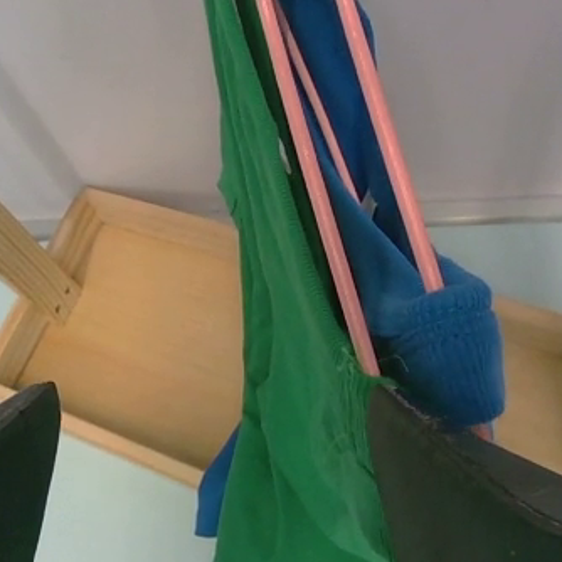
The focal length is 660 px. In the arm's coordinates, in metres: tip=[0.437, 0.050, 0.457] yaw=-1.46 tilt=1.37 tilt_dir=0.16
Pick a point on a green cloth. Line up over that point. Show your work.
Green cloth: at (303, 542)
Where the gripper would land: (329, 559)
Gap right in the image ≈ -0.017 m
Gap up in the image ≈ 0.011 m
Image right, in the arm's axes = (cos(yaw), sin(yaw)) = (cos(-1.46), sin(-1.46)) = (0.111, -0.994)
Image up, in the arm's axes = (-sin(yaw), cos(yaw)) = (0.994, 0.111)
Move = gap right · image right + gap up · image up = -0.017 · (0.111, -0.994) + 0.011 · (0.994, 0.111) = (0.009, 0.018) m
Target = tip + move = (0.437, 0.050) + (0.009, 0.018) = (0.446, 0.068) m
Length of the move = √(0.009² + 0.018²) = 0.02012 m
Already lined up (within 0.02 m)? 0.02012 ≥ 0.02, so no
